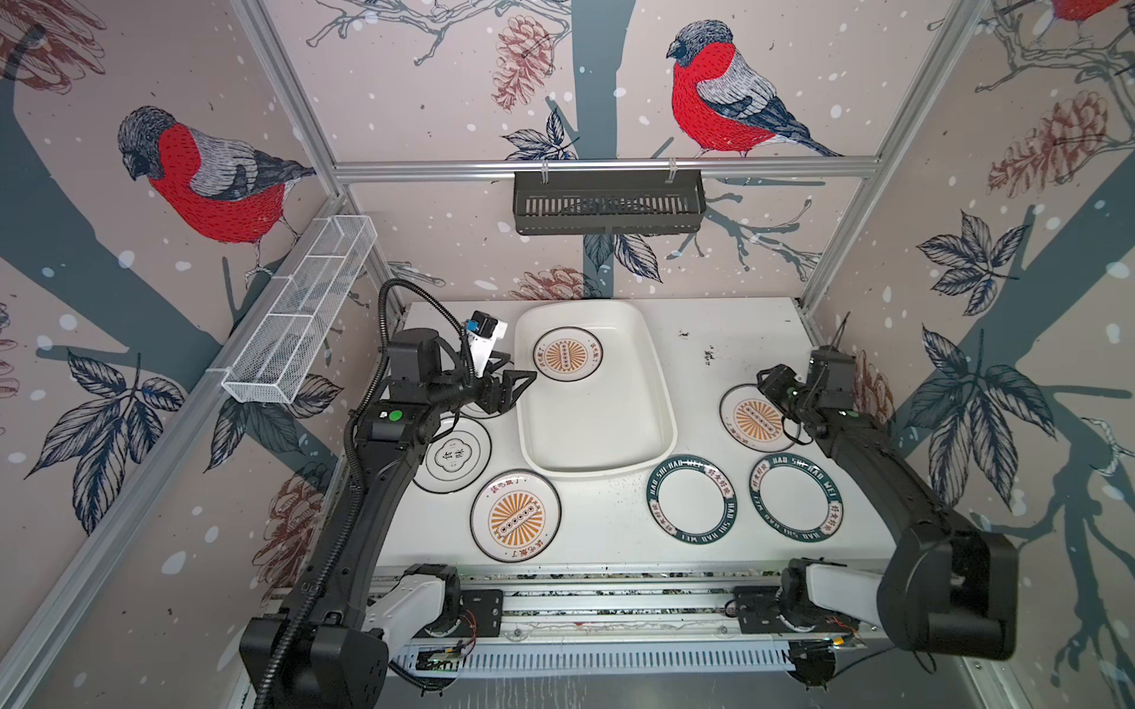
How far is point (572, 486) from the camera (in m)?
0.90
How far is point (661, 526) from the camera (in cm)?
83.0
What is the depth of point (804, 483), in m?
0.90
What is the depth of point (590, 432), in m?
0.96
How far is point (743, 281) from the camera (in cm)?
123.0
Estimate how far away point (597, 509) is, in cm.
87.0
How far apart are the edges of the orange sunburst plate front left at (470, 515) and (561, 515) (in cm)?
18.2
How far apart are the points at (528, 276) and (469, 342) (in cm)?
62.0
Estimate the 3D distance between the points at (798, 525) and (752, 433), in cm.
20.3
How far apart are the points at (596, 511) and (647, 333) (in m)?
0.43
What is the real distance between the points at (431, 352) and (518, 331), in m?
0.49
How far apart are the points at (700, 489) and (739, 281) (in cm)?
62.2
